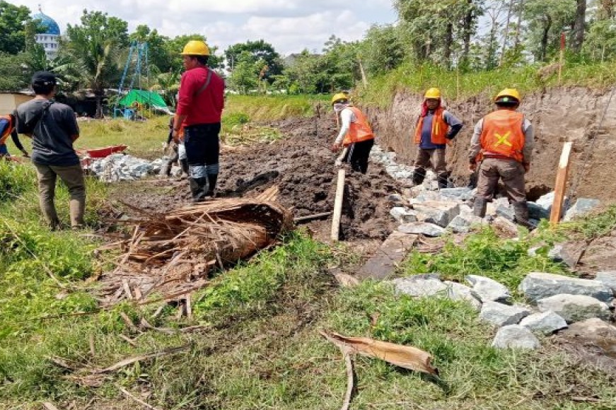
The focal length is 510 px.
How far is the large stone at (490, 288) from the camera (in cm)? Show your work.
Opposite edges: (466, 282), (509, 291)
True size ≈ 31.4 cm
Size in pixels = sqrt((509 - 466)^2 + (291 - 282)^2) = 44 px
Distance = focal length * true size / size in pixels = 510 * 31.4 / 44 = 364.0 cm
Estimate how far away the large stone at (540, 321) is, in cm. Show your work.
Opposite edges: (518, 323), (567, 325)
True size ≈ 30.3 cm
Size in pixels = sqrt((567 - 518)^2 + (325 - 323)^2) = 49 px
Distance = focal length * true size / size in pixels = 510 * 30.3 / 49 = 315.4 cm
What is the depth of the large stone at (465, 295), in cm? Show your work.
Opposite edges: (446, 287), (482, 303)
True size ≈ 27.7 cm
Size in pixels = sqrt((482 - 446)^2 + (303 - 287)^2) = 39 px
Distance = focal length * true size / size in pixels = 510 * 27.7 / 39 = 362.2 cm
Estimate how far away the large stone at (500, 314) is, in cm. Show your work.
Opposite edges: (481, 306), (529, 313)
True size ≈ 30.8 cm
Size in pixels = sqrt((529 - 481)^2 + (313 - 306)^2) = 49 px
Distance = focal length * true size / size in pixels = 510 * 30.8 / 49 = 320.6 cm
